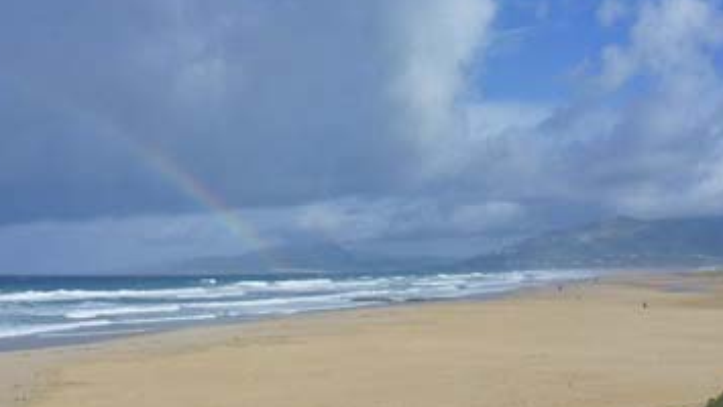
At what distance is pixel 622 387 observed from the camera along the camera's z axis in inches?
709

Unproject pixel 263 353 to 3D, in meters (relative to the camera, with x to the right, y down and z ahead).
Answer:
(-2.75, 4.20, 27.86)

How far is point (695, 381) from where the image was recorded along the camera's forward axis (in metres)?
18.7

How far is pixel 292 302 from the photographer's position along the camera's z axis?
69091 mm

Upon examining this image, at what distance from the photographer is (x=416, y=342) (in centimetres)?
3043

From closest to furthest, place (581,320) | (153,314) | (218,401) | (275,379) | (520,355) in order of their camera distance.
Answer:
(218,401), (275,379), (520,355), (581,320), (153,314)

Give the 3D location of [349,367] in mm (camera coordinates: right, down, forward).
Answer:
(-298, 3866, 23531)

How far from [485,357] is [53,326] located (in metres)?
23.1

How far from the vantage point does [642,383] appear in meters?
18.6

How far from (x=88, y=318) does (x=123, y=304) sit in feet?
57.8

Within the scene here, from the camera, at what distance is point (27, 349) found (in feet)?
99.8

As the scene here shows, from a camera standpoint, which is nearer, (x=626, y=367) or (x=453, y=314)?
(x=626, y=367)

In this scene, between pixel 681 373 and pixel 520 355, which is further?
pixel 520 355

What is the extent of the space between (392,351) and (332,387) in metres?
8.21

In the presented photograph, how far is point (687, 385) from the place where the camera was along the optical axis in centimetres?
1806

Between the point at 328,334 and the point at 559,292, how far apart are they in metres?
43.9

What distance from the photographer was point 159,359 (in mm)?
26409

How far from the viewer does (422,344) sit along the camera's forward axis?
29.7 metres

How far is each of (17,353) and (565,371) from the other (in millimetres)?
16308

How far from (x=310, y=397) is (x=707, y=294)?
5463 centimetres

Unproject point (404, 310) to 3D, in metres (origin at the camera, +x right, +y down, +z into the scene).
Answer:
(2.21, 5.59, 52.19)

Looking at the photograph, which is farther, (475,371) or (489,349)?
(489,349)

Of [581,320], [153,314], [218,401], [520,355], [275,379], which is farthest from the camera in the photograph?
[153,314]
